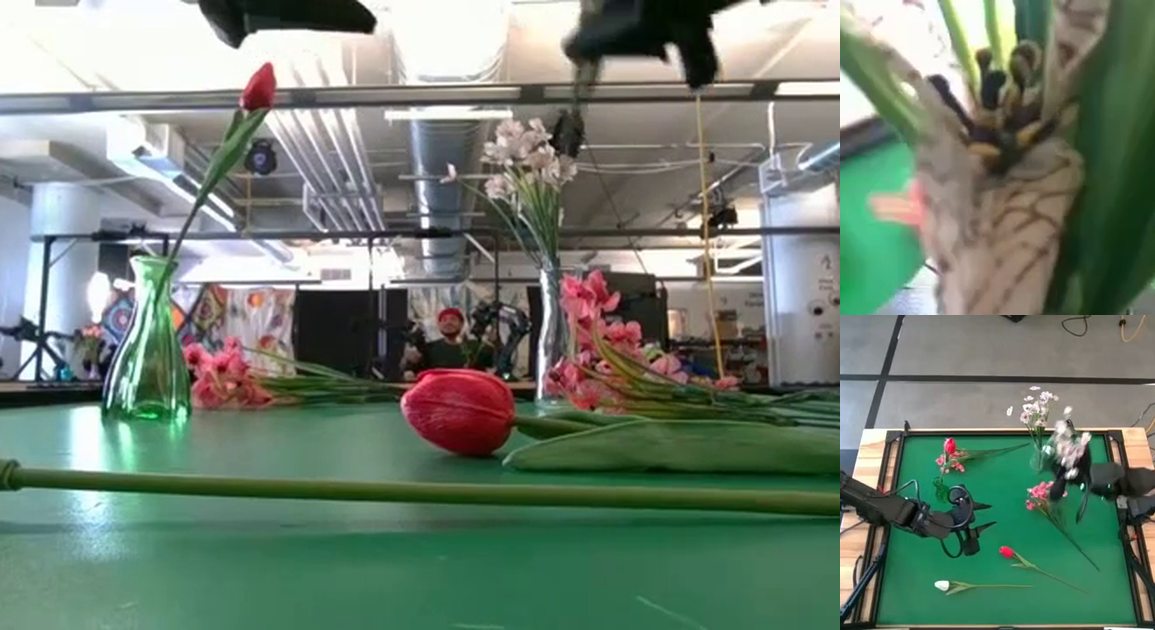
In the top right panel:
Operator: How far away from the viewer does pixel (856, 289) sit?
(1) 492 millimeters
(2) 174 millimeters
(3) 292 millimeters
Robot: (1)
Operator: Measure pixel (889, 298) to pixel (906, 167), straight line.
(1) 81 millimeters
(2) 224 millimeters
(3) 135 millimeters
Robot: (2)
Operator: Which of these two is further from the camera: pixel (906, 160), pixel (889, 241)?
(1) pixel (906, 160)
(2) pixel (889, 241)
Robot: (1)
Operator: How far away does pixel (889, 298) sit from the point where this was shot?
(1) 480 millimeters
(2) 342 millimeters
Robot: (1)
